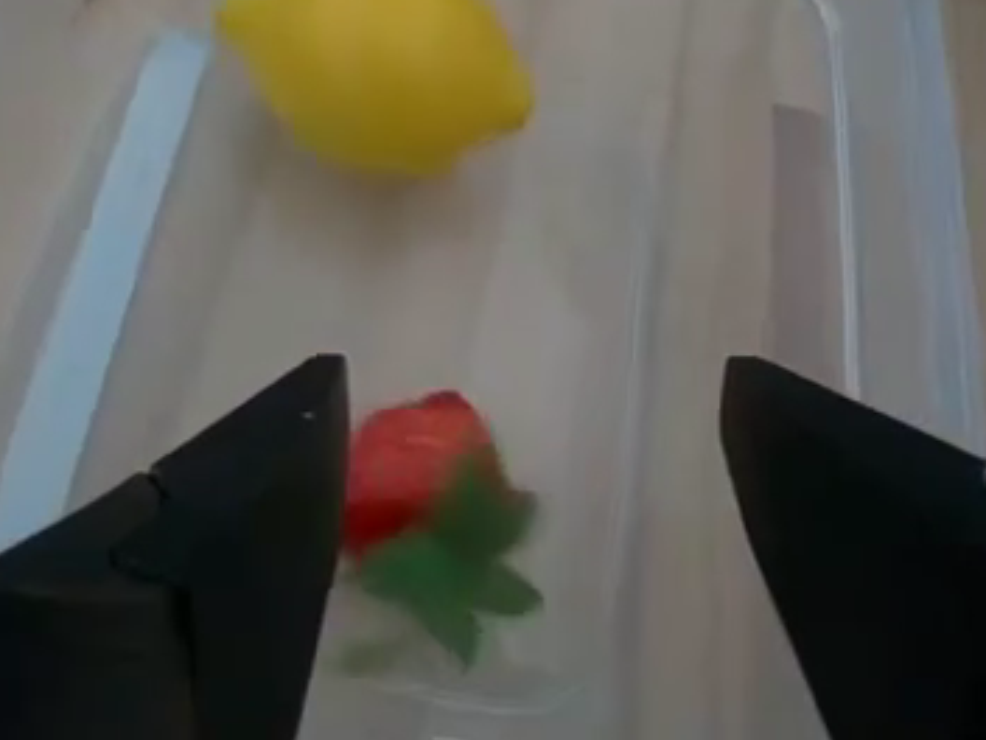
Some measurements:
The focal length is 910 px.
> How far ahead along the tool axis is the yellow lemon near (373, 51) from the TCP?
a) 2 inches b) 5 inches c) 3 inches d) 7 inches
c
> How far the fingers are from the red strawberry near (415, 477)?
a) 2 inches b) 5 inches c) 1 inch
a
> Looking at the image, how far left or right of the fingertips is the yellow lemon near (373, 51)?
a) left: 1 inch b) right: 1 inch
a
